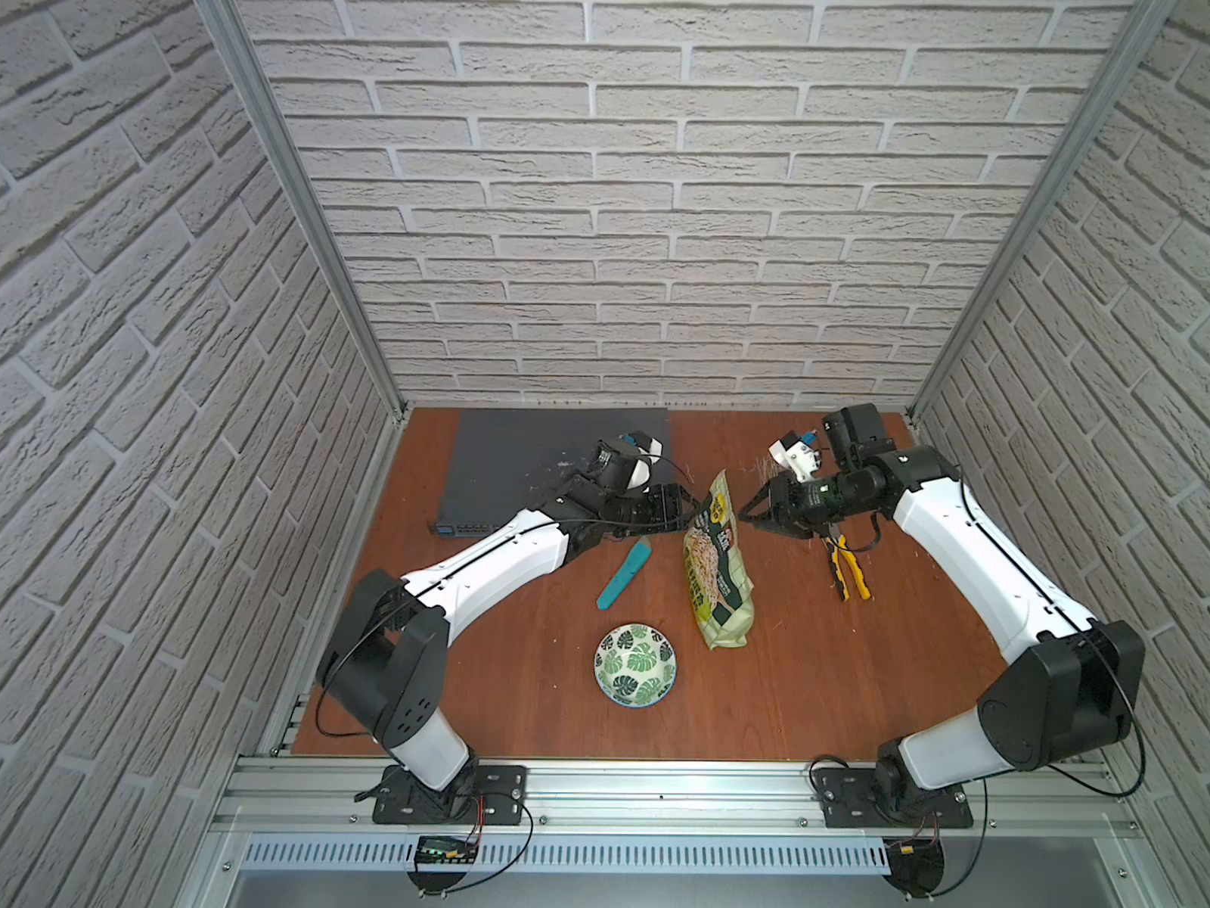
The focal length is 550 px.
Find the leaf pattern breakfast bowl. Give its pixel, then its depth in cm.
(634, 663), 86.2 cm
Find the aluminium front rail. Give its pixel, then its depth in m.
(591, 797), 0.769 m
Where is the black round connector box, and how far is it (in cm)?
(917, 864), 71.3 cm
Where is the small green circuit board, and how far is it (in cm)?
(441, 850), 73.0 cm
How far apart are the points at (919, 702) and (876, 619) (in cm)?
13.5
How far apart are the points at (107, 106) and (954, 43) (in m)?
1.014
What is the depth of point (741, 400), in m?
1.268
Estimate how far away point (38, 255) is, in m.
0.498
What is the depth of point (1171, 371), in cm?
68.1
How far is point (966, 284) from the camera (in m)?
1.027
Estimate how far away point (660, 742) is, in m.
0.807
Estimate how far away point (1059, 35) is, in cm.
74.1
